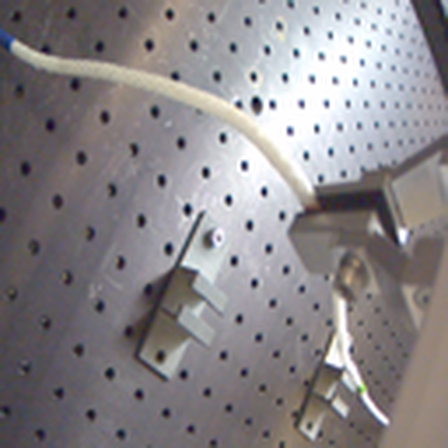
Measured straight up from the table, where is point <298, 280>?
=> Its height is 0.0 centimetres.
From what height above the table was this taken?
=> It's 22.3 centimetres up.
